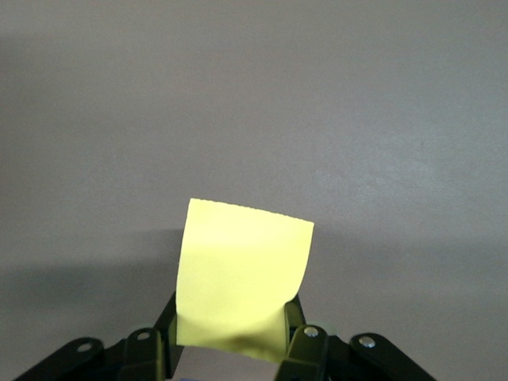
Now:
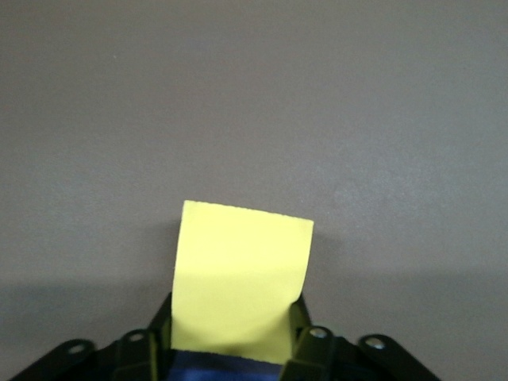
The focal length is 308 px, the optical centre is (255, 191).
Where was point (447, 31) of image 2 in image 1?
[407, 110]
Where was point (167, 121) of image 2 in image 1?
[161, 211]
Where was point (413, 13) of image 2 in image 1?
[376, 95]
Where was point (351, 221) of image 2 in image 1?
[320, 291]
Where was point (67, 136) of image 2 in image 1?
[81, 229]
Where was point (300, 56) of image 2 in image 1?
[274, 145]
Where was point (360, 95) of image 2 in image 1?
[328, 177]
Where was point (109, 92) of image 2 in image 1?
[112, 188]
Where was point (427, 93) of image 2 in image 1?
[388, 171]
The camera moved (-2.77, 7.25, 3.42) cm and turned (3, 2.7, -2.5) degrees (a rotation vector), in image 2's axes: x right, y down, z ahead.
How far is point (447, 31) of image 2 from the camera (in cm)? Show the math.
Match in image 1: (407, 110)
Lens distortion: small
Without the rotation = (407, 110) rotated by (-3, -2.7, 2.5) degrees = (391, 135)
Shift in y = 135 − 31 = 104 px
Pixels from centre = 135 − 191 = -56 px
Depth = (focal length × move down − pixels from centre × move ahead) / shift = (308 × 7.25 − (-56) × 3.42) / 104 = (2233 − (-191.52)) / 104 = 2424.52 / 104 = 23.3 cm
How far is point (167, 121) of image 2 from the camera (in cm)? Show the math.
Match in image 1: (161, 211)
Lens distortion: small
Without the rotation = (161, 211) rotated by (-3, -2.7, 2.5) degrees = (143, 223)
Shift in y = 223 − 121 = 102 px
Pixels from centre = 223 − 191 = 32 px
Depth = (focal length × move down − pixels from centre × move ahead) / shift = (308 × 7.25 − 32 × 3.42) / 102 = (2233 − 109.44) / 102 = 2123.56 / 102 = 20.8 cm
